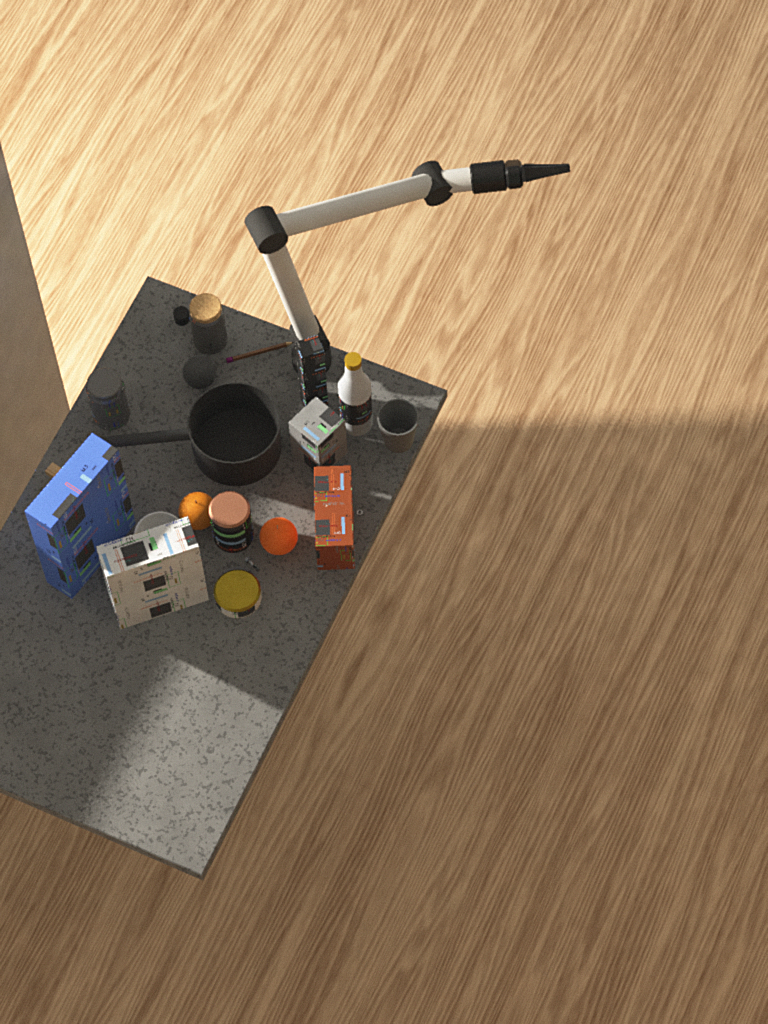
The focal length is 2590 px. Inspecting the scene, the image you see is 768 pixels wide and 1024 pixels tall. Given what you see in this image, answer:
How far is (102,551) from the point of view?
4.47m

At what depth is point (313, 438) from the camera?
15.319 ft

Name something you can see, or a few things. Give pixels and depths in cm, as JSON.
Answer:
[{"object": "ball", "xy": [199, 372], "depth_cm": 481.2}]

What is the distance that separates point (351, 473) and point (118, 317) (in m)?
1.43

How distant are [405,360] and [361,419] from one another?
115.1cm

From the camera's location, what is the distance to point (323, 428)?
467.8 centimetres

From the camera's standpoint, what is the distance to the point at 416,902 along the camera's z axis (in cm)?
530.9

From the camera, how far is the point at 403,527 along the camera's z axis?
570.1 centimetres

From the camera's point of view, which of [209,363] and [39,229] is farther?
[39,229]

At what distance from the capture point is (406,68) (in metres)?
6.26

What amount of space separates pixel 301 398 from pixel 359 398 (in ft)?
0.61

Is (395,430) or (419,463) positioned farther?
(419,463)

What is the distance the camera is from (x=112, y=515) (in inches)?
181.94

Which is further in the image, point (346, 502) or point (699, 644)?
point (699, 644)

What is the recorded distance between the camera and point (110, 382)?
4.73m

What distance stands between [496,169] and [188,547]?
2.932 feet

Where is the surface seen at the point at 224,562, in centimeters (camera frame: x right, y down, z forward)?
(-28.9, 9.2, 469.8)

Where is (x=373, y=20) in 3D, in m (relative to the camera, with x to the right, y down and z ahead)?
(-0.026, -1.202, 6.333)
